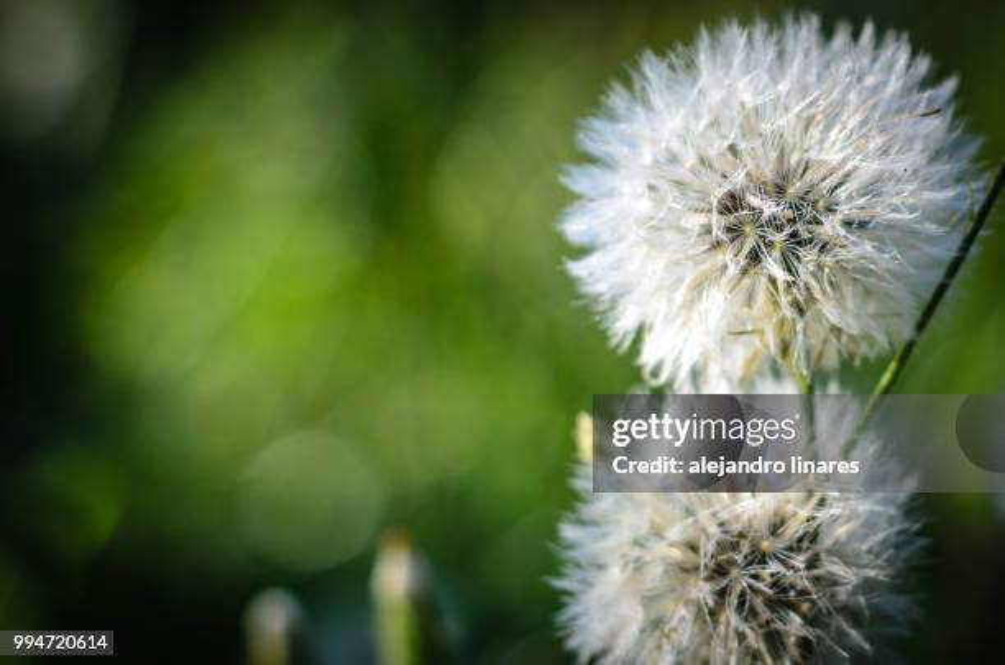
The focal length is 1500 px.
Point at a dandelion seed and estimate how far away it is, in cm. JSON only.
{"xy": [769, 201], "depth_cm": 13.9}
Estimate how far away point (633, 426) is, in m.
0.14
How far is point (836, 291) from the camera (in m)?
0.14
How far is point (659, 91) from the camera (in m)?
0.15
